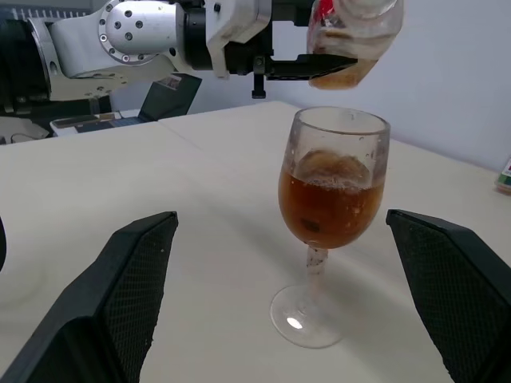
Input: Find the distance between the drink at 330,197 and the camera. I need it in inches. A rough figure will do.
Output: Somewhere near 8 in.
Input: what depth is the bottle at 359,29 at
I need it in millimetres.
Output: Maybe 218 mm.
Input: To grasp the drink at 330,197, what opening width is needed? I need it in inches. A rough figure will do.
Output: Maybe 3 in.
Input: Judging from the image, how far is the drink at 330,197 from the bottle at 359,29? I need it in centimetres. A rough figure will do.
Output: 12 cm
